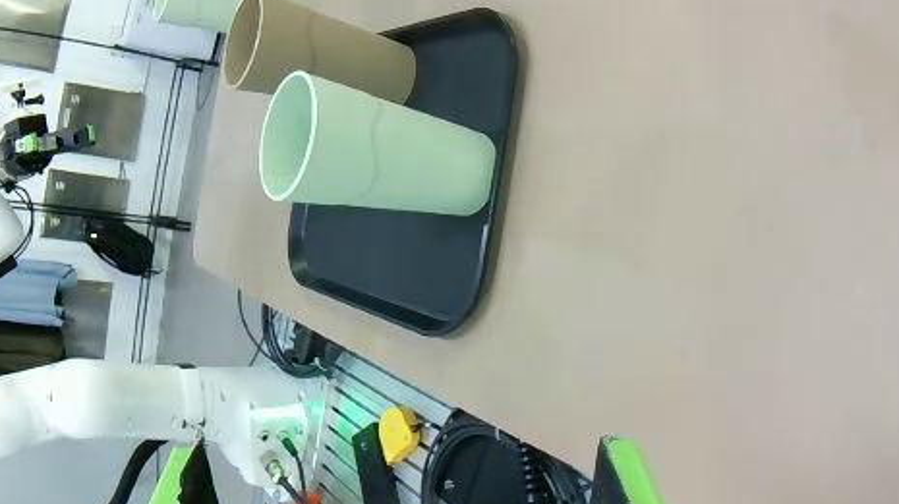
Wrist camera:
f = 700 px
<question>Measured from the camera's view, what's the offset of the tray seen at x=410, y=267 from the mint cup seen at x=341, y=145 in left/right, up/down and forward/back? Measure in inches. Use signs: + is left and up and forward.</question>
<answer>-1.8, -3.0, 6.7</answer>
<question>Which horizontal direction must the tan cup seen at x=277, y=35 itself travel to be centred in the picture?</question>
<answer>right</answer>
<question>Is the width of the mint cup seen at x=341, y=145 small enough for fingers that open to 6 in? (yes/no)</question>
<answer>yes</answer>
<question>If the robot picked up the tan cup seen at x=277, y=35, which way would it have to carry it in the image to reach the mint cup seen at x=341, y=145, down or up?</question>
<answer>down</answer>
